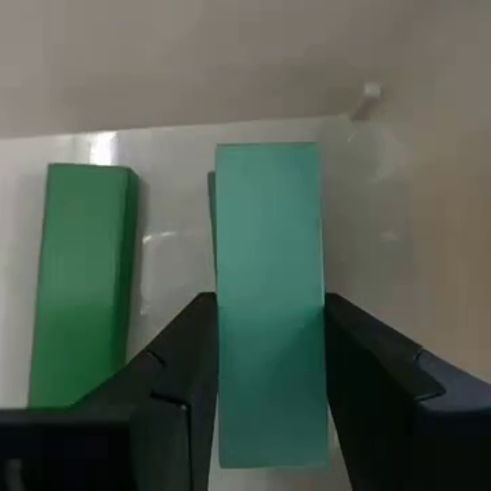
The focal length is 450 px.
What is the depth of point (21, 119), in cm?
12.5
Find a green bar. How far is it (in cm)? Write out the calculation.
Pixel: (92, 198)
Opposite edges: (39, 284), (130, 291)
Size in pixels = √((130 - 39)² + (291 - 284)²) = 91 px
True size ≈ 2.5 cm
Depth = focal length · true size / size in pixels = 450 · 2.5 / 91 = 12.4 cm
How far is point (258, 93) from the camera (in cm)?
11.8
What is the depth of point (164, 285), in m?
0.139
